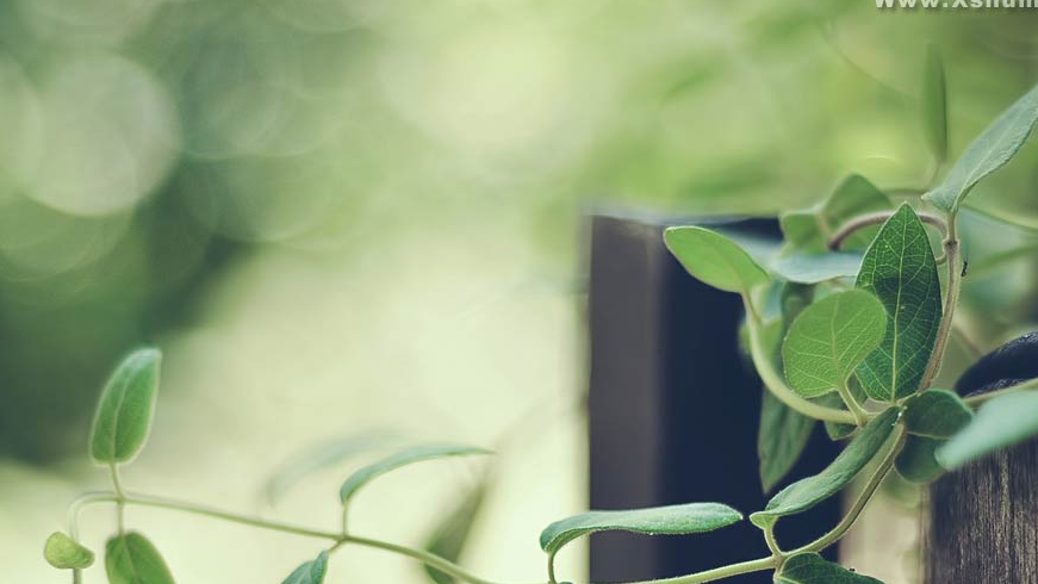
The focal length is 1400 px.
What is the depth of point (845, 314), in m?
0.293
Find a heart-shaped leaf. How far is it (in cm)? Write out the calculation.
Pixel: (901, 305)
Opposite edges: (896, 398), (906, 203)
Span in the image = √((906 − 896)² + (398 − 203)²) = 195 px
Physical span ≈ 4.3 cm
Distance from the camera = focal length × physical span ÷ span in the image = 1400 × 4.3 ÷ 195 = 30.9 cm
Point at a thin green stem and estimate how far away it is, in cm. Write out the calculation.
Pixel: (415, 551)
Opposite edges: (73, 502), (771, 566)
Span in the image = √((771 − 73)² + (566 − 502)²) = 701 px
Physical span ≈ 17.4 cm
Distance from the camera = focal length × physical span ÷ span in the image = 1400 × 17.4 ÷ 701 = 34.8 cm
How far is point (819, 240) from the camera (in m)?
0.391
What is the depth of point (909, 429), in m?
0.315
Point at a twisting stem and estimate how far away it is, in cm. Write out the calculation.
Pixel: (948, 302)
Opposite edges: (926, 389), (955, 216)
Span in the image = √((955 − 926)² + (389 − 216)²) = 175 px
Physical span ≈ 4.0 cm
Distance from the camera = focal length × physical span ÷ span in the image = 1400 × 4.0 ÷ 175 = 32.0 cm
